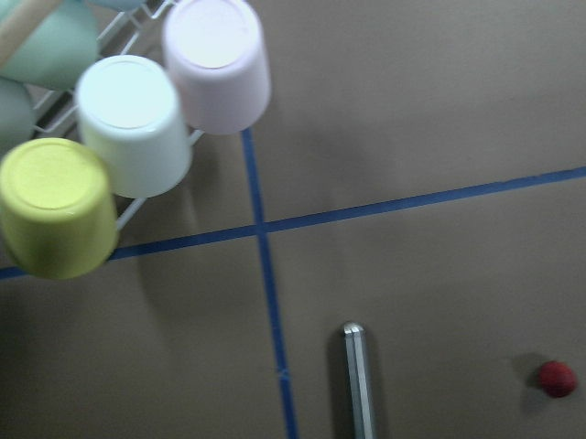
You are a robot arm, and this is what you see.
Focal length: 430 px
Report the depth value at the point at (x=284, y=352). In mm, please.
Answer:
389 millimetres from the camera.
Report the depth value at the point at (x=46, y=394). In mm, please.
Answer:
381 millimetres from the camera.
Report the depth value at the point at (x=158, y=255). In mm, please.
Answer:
392 millimetres from the camera.
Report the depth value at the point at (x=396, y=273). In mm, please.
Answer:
396 millimetres from the camera.
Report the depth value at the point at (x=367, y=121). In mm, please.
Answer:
405 millimetres from the camera.
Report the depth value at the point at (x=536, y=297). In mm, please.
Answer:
398 millimetres from the camera.
